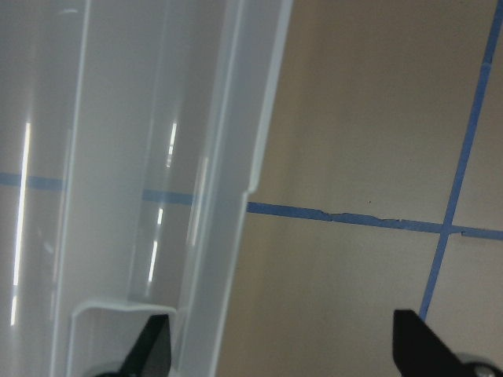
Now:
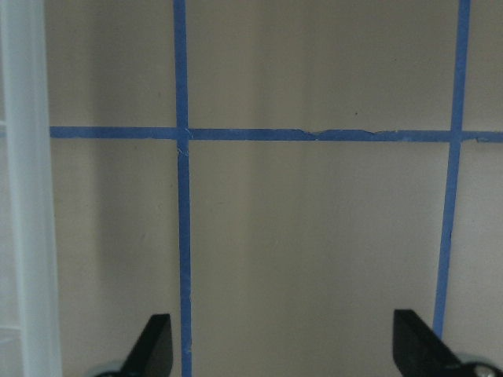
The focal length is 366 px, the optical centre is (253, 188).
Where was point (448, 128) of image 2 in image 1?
[441, 222]
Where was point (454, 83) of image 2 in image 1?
[453, 186]
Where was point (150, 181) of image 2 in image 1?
[175, 243]
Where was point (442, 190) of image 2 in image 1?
[428, 272]
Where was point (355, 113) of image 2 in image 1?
[369, 201]
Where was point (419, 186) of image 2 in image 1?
[410, 267]
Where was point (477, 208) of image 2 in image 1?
[452, 288]
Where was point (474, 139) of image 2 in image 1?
[460, 233]
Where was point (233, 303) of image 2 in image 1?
[235, 356]
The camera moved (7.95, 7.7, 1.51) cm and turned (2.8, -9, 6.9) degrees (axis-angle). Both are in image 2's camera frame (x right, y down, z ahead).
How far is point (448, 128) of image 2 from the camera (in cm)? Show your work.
Match in image 1: (441, 222)
Lens distortion: small
Without the rotation = (441, 222) rotated by (-2.8, 9, -6.9) degrees = (526, 216)
Parallax in y = 216 - 128 = 88 px
Pixels from centre = 216 - 188 = 28 px
Depth = (focal length × move down - pixels from centre × move ahead) / parallax = (366 × 7.7 - 28 × 1.51) / 88 = (2818.2 - 42.28) / 88 = 2775.92 / 88 = 31.5 cm
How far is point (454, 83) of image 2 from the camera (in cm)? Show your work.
Match in image 1: (453, 186)
Lens distortion: small
Without the rotation = (453, 186) rotated by (-2.8, 9, -6.9) degrees = (534, 174)
Parallax in y = 174 - 83 = 91 px
Pixels from centre = 174 - 188 = -14 px
Depth = (focal length × move down - pixels from centre × move ahead) / parallax = (366 × 7.7 - (-14) × 1.51) / 91 = (2818.2 - (-21.14)) / 91 = 2839.34 / 91 = 31.2 cm
